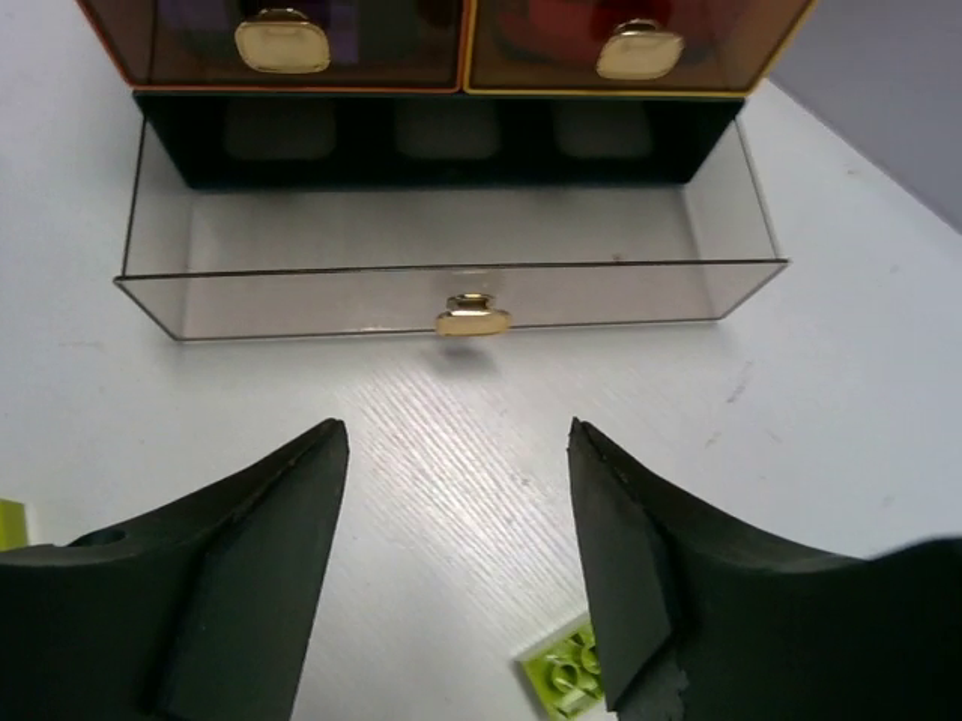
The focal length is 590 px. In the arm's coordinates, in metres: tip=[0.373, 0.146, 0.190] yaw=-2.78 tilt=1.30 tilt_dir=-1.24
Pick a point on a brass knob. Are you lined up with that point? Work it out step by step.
Brass knob: pixel (472, 316)
Where the gripper would land if lowered straight down: (426, 531)
Gap right in the picture ~ 0.016 m
Gap up in the picture ~ 0.099 m
Picture right, in the arm's axes = (cos(yaw), sin(yaw)) = (cos(-2.78), sin(-2.78)) = (-0.935, -0.354)
Picture up, in the arm's axes = (-sin(yaw), cos(yaw)) = (0.354, -0.935)
Move = gap right * picture right + gap up * picture up = 0.016 * (-0.935, -0.354) + 0.099 * (0.354, -0.935) = (0.020, -0.098) m
Goal = tip + move = (0.373, 0.146) + (0.020, -0.098) = (0.393, 0.048) m
Distance to move = sqrt(0.020**2 + (-0.098)**2) = 0.100 m
Lined up (within 0.02 m)? 0.100 >= 0.02, so no
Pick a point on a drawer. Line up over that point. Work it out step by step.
Drawer: pixel (396, 45)
Where the gripper would land if lowered straight down: (426, 531)
Gap right in the picture ~ -0.030 m
Gap up in the picture ~ 0.205 m
Picture right, in the arm's axes = (cos(yaw), sin(yaw)) = (cos(-2.78), sin(-2.78)) = (-0.935, -0.354)
Picture up, in the arm's axes = (-sin(yaw), cos(yaw)) = (0.354, -0.935)
Move = gap right * picture right + gap up * picture up = -0.030 * (-0.935, -0.354) + 0.205 * (0.354, -0.935) = (0.101, -0.181) m
Goal = tip + move = (0.373, 0.146) + (0.101, -0.181) = (0.474, -0.035) m
Distance to move = sqrt(0.101**2 + (-0.181)**2) = 0.207 m
Already lined up (within 0.02 m)? 0.207 >= 0.02, so no
